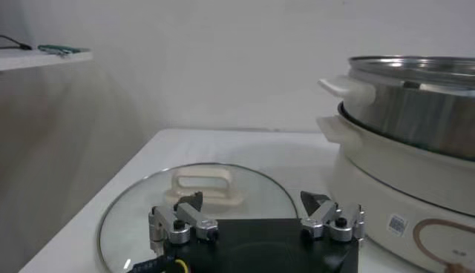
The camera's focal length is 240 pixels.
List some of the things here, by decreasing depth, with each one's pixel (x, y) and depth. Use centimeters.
glass pot lid: [457, 71]; 39.9 cm
glass pot lid: [229, 191]; 35.1 cm
white electric cooker: [418, 202]; 25.2 cm
stainless steel steamer pot: [428, 103]; 22.0 cm

